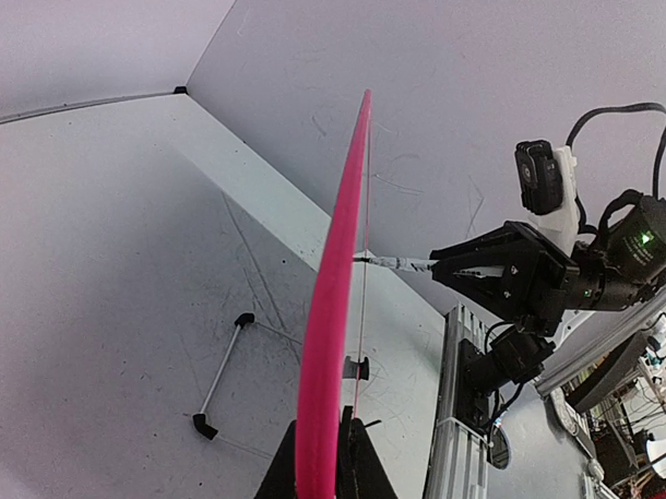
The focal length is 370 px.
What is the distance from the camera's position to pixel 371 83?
0.62 metres

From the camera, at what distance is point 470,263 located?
276 millimetres

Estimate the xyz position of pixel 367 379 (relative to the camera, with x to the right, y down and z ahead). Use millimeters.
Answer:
(45, 168, 462)

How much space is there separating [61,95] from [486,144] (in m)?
0.72

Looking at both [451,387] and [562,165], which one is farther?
[451,387]

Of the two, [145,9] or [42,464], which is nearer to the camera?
[42,464]

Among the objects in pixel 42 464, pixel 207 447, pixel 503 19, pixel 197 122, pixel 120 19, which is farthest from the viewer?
pixel 197 122

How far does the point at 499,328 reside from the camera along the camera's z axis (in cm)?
73.2

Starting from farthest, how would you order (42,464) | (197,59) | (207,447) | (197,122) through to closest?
(197,59) → (197,122) → (207,447) → (42,464)

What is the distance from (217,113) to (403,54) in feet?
1.32

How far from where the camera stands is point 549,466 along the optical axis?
0.56 metres

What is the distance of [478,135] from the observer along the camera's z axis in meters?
0.60

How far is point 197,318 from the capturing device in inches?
14.45

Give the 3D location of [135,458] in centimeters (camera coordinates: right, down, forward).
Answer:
(-15.3, 16.4, 23.1)

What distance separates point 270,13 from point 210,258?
50.9cm

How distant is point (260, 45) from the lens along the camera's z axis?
0.65 metres

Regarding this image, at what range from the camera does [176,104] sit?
63.9 cm

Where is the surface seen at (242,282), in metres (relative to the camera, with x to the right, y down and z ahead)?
(-0.111, 0.040, 0.447)

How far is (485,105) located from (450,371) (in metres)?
0.46

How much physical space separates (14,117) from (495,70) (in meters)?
0.76

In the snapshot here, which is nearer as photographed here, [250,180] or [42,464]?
[42,464]

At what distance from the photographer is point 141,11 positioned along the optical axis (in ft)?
1.50

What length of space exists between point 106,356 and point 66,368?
1.57 inches
